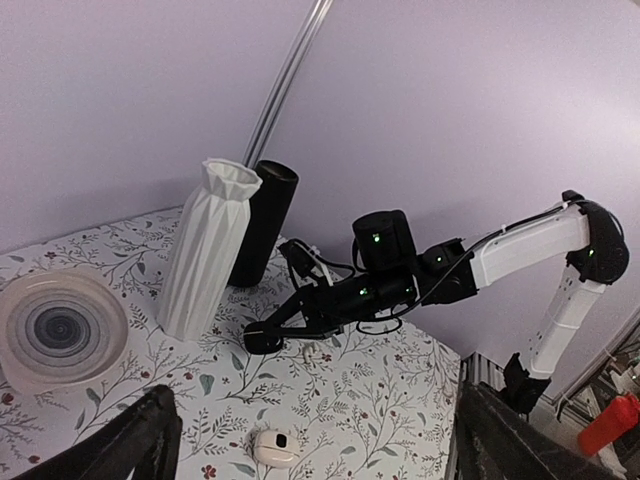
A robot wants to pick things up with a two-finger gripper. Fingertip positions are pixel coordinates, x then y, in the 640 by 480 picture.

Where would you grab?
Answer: [[273, 473], [277, 428]]

